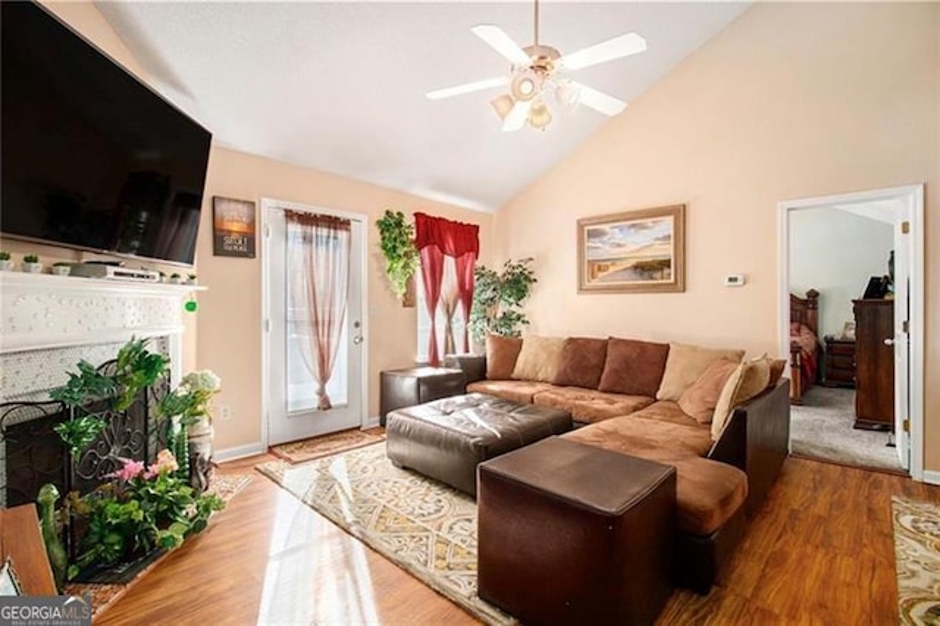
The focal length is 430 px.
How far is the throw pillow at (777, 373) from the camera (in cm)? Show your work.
Opposite edges: (776, 358), (772, 387)
Physical span ≈ 19.0 cm
Span in pixels = √((776 − 772)² + (387 − 358)²) = 29 px
Distance from the camera = focal length × physical span ÷ span in pixels = 430 × 19.0 ÷ 29 = 281.7 cm
